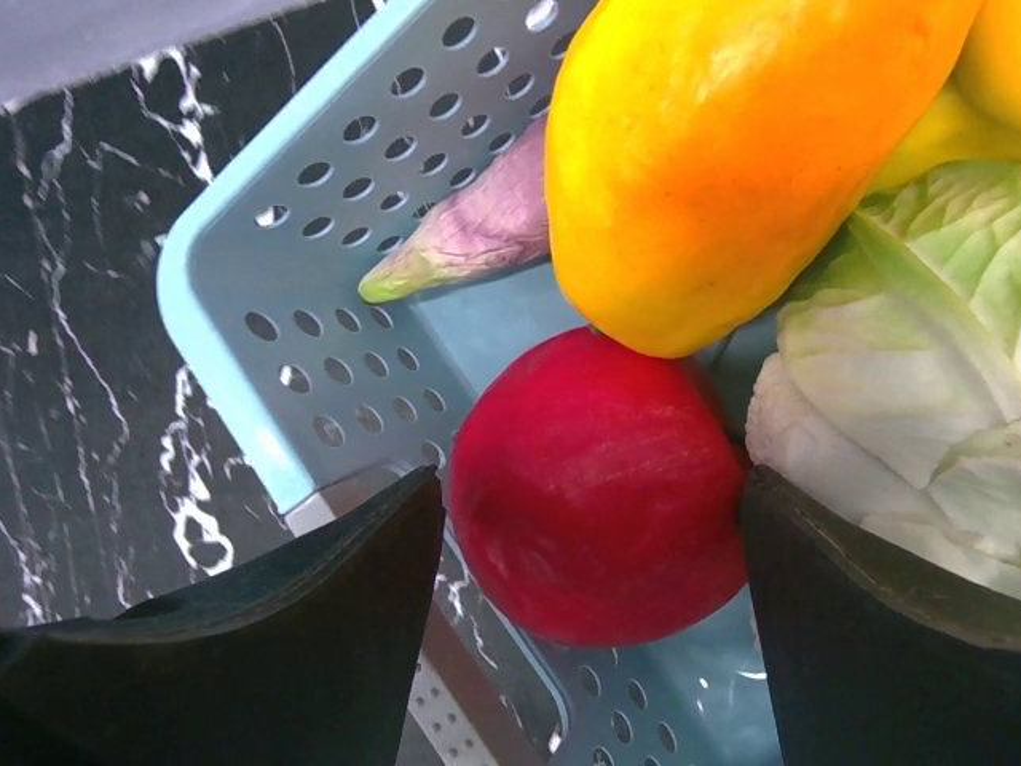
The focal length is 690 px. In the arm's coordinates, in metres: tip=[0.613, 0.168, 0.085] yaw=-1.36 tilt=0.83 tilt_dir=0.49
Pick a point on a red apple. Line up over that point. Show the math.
Red apple: at (595, 482)
Spot straight below the gripper: (590, 478)
Error right in the picture ≈ 0.005 m
Error up in the picture ≈ 0.003 m
Picture right, in the arm's axes = (cos(yaw), sin(yaw)) = (cos(-1.36), sin(-1.36)) = (0.209, -0.978)
Picture up, in the arm's axes = (-sin(yaw), cos(yaw)) = (0.978, 0.209)
Move = error right × picture right + error up × picture up = 0.005 × (0.209, -0.978) + 0.003 × (0.978, 0.209) = (0.004, -0.004) m
Goal = tip + move = (0.613, 0.168) + (0.004, -0.004) = (0.617, 0.164) m
Length of the move = √(0.004² + (-0.004)²) = 0.006 m
Already lined up (within 0.02 m)? 0.006 < 0.02, so yes
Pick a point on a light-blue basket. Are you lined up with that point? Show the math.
Light-blue basket: at (342, 382)
Spot straight below the gripper: (590, 478)
Error right in the picture ≈ -0.064 m
Error up in the picture ≈ 0.020 m
Picture right, in the arm's axes = (cos(yaw), sin(yaw)) = (cos(-1.36), sin(-1.36)) = (0.209, -0.978)
Picture up, in the arm's axes = (-sin(yaw), cos(yaw)) = (0.978, 0.209)
Move = error right × picture right + error up × picture up = -0.064 × (0.209, -0.978) + 0.020 × (0.978, 0.209) = (0.006, 0.067) m
Goal = tip + move = (0.613, 0.168) + (0.006, 0.067) = (0.619, 0.235) m
Length of the move = √(0.006² + 0.067²) = 0.067 m
Lined up (within 0.02 m)? 0.067 ≥ 0.02, so no
